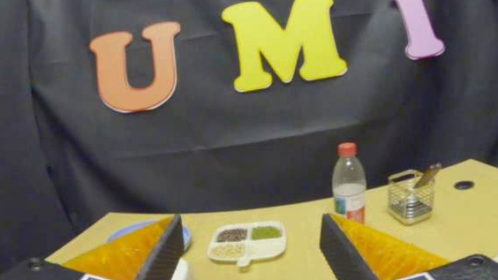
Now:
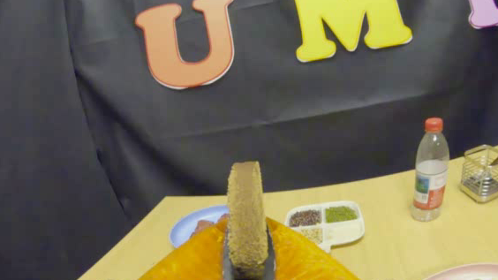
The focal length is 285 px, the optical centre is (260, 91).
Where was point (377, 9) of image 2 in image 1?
[313, 42]
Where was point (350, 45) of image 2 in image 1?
[286, 77]
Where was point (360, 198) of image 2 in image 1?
[287, 219]
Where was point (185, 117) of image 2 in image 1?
[128, 138]
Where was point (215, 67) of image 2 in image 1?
[158, 94]
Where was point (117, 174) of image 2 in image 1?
[66, 189]
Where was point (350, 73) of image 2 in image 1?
[285, 103]
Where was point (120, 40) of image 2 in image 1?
[74, 62]
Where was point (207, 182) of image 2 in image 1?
[147, 201]
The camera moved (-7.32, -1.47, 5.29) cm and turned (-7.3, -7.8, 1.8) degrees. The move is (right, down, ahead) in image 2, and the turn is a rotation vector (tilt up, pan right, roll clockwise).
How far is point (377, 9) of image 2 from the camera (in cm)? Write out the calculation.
Match in image 1: (313, 42)
Lens distortion: too large to triangulate
Depth ≈ 77.1 cm
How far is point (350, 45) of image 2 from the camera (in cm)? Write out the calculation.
Match in image 1: (286, 77)
Lens distortion: too large to triangulate
Depth ≈ 79.5 cm
